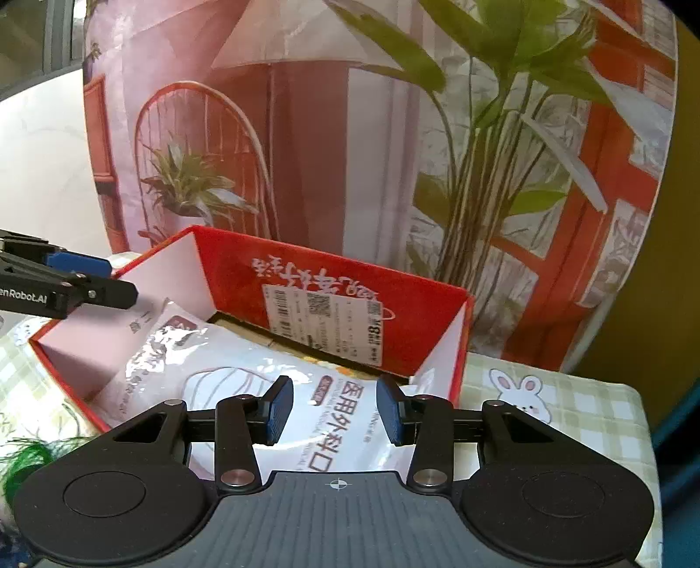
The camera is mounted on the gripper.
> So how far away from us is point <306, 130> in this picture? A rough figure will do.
Roughly 15 inches.
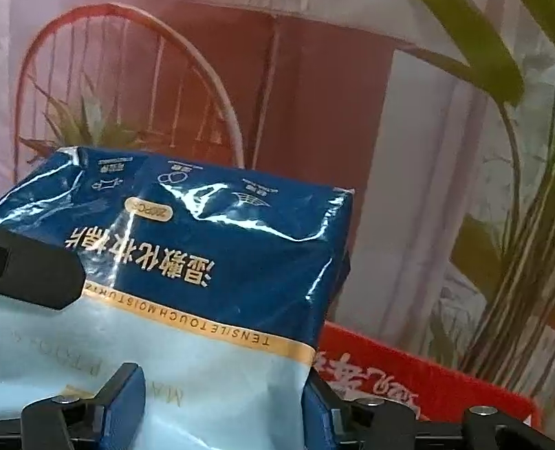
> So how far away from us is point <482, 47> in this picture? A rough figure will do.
Roughly 15 inches.
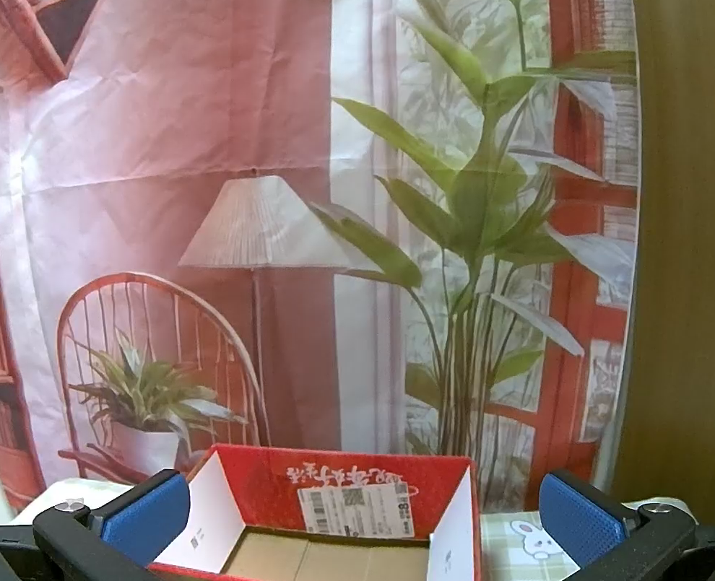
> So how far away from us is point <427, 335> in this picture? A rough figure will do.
Roughly 28 inches.
